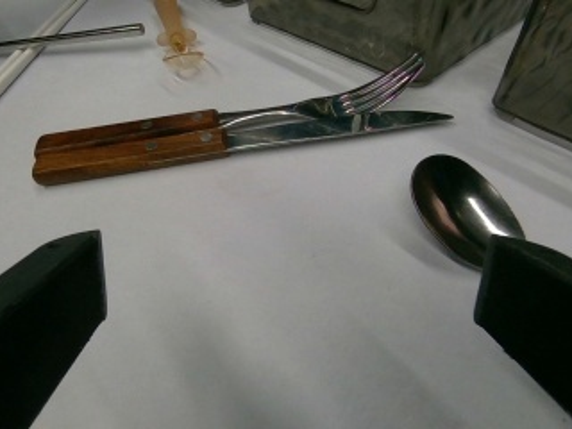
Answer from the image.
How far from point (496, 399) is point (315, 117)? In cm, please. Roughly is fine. roughly 14 cm
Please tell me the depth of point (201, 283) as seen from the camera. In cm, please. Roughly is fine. roughly 14 cm
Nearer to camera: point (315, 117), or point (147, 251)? point (147, 251)
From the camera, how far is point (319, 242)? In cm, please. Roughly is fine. roughly 15 cm
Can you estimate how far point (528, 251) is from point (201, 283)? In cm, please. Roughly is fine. roughly 10 cm
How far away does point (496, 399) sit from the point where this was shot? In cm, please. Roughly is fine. roughly 11 cm
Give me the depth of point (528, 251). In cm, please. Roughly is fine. roughly 8 cm
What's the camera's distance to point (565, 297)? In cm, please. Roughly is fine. roughly 7 cm
